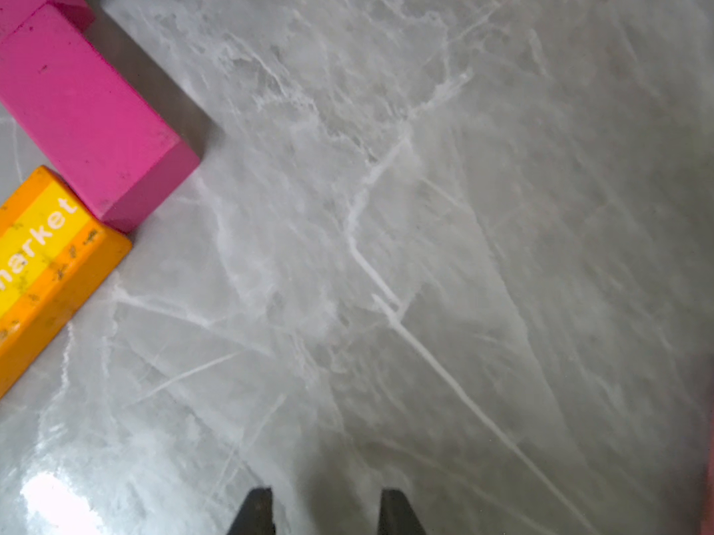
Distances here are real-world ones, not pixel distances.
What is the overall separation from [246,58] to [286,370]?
87 millimetres

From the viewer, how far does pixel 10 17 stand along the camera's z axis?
4.76 inches

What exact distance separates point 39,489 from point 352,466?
0.082 m

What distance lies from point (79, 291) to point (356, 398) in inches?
3.07

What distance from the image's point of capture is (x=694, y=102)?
0.423 feet

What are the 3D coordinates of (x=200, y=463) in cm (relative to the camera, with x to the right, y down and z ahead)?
(-4.0, 4.7, 11.3)

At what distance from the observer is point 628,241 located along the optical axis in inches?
4.81

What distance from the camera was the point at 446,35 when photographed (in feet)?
0.439

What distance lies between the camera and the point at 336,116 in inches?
5.11

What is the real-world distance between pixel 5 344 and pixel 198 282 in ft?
0.157

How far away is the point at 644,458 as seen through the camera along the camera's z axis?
113mm

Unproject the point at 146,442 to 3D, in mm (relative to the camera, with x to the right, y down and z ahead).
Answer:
(-55, 42, 114)

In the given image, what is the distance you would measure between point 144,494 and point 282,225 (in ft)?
0.243

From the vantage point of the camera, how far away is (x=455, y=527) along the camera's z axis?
0.110 meters

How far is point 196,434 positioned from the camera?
114mm

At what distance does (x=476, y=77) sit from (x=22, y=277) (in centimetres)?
13.2

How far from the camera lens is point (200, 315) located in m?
0.120

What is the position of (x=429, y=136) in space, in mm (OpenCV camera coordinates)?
(20, -35, 128)
